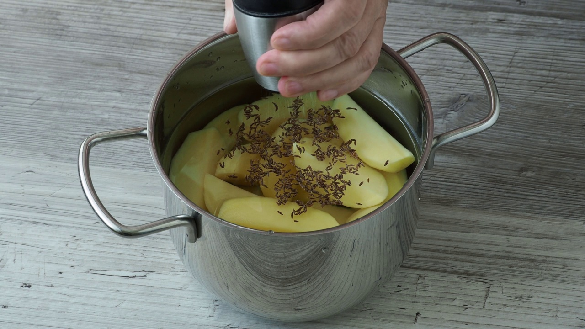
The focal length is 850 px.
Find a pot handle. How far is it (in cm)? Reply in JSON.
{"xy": [484, 78], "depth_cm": 63.9}
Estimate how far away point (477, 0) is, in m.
0.871
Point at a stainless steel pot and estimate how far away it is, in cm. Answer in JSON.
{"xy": [286, 256], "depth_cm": 56.5}
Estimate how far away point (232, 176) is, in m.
0.643
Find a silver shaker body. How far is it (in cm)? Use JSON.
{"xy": [261, 39], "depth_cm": 52.5}
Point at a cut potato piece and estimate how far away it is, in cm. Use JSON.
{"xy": [273, 216], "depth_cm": 59.5}
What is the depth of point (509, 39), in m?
0.837
